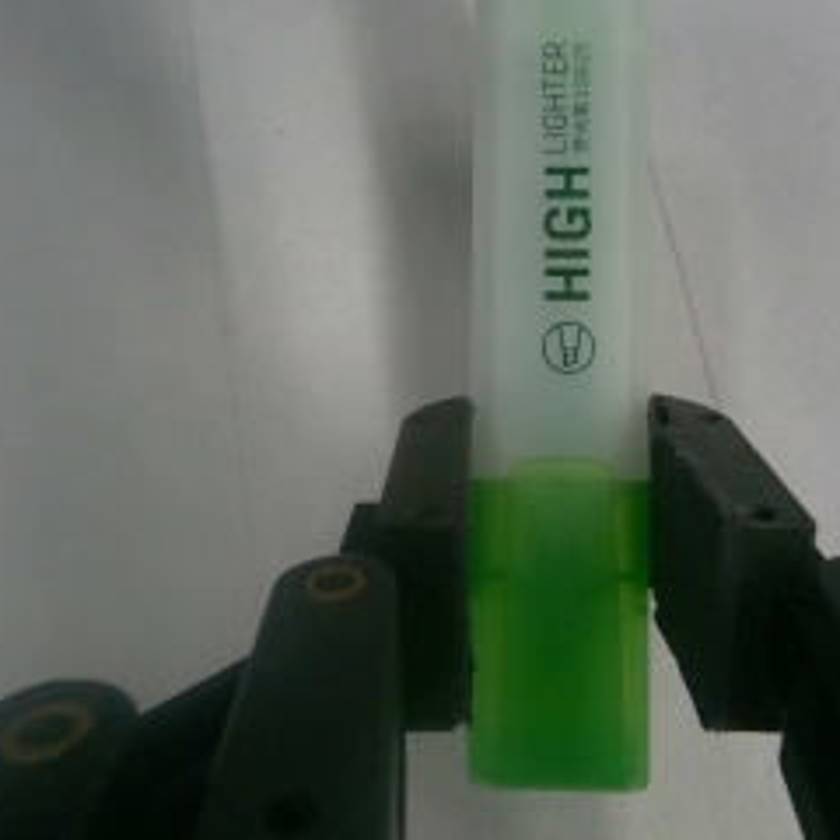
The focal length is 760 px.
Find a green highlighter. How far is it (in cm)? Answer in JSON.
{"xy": [558, 736], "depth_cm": 8.2}
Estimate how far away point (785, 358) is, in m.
0.15
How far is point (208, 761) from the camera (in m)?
0.06
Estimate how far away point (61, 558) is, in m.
0.13
